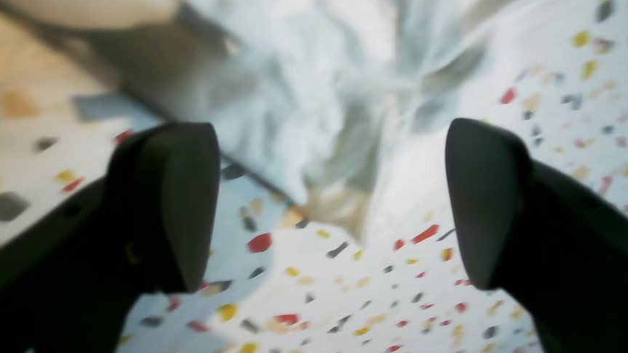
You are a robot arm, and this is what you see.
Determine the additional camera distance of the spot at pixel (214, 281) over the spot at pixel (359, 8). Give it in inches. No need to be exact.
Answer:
2 inches
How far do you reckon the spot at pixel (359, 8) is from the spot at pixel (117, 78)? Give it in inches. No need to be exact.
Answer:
4 inches
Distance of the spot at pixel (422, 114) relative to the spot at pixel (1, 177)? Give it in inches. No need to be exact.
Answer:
7 inches
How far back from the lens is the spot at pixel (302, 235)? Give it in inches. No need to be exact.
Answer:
9 inches
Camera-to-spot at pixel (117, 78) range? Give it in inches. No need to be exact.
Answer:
6 inches
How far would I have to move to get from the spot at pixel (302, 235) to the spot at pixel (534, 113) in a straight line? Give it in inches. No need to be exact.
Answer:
6 inches
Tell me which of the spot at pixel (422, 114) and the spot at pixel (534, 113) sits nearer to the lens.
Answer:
the spot at pixel (422, 114)
